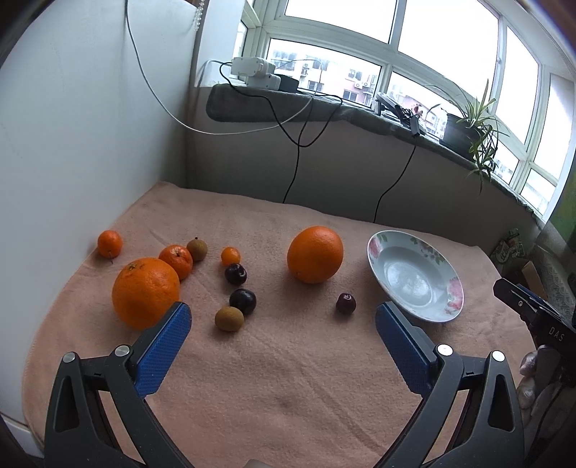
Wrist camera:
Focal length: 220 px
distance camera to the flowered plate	31.4 cm
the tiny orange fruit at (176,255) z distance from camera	22.6 cm
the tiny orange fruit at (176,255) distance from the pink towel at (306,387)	19.0 cm
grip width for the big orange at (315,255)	6.4 cm
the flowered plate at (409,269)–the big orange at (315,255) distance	18.8 cm
